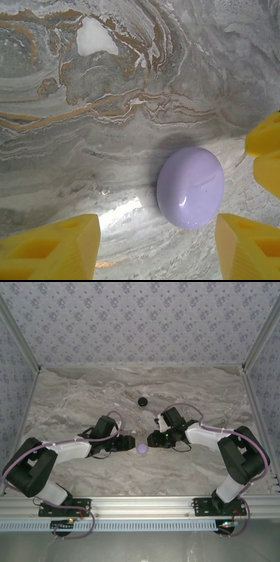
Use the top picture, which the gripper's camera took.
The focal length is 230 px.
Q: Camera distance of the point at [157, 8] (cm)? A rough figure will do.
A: The depth is 14 cm.
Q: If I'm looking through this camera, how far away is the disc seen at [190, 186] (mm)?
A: Close to 126 mm.
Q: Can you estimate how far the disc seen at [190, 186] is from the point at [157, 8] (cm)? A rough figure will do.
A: 11 cm
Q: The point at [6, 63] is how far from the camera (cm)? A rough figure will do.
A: I'd estimate 9 cm.
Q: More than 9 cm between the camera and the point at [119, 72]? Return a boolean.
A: true
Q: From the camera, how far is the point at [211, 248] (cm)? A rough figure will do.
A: Depth: 17 cm.
